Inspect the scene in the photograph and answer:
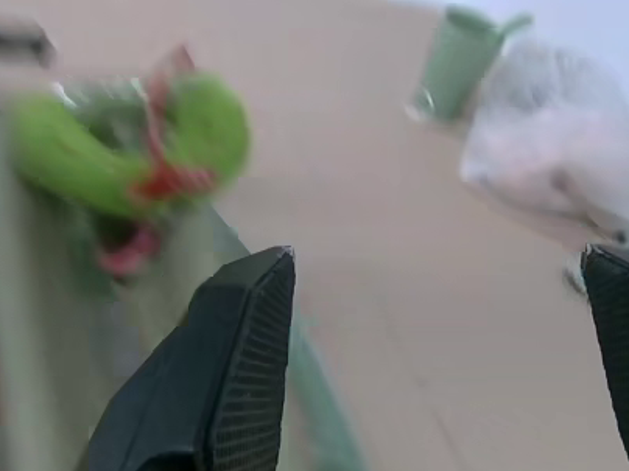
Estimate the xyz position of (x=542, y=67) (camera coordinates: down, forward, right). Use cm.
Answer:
(-18.1, 62.8, 24.5)

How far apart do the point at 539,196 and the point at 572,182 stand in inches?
1.39

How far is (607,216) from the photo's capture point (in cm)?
58.6

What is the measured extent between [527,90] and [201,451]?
0.627m

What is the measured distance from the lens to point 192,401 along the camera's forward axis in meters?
0.065

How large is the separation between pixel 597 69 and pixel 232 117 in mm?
564

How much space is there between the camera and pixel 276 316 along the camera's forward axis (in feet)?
0.293

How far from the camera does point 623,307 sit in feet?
0.277

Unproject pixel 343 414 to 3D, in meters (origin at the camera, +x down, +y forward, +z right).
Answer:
(0.097, 0.339, 0.016)

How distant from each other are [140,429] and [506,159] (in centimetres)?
55.2

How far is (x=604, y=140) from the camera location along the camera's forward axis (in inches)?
23.05

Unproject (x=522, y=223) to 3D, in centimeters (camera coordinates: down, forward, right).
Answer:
(-1.1, 54.3, 18.9)

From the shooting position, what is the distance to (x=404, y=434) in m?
0.341

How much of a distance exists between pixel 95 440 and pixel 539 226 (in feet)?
1.763

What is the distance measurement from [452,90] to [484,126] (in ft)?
0.202

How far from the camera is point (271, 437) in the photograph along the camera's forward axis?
0.274ft

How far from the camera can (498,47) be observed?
60.9 centimetres

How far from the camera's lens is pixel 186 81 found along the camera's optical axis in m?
0.215
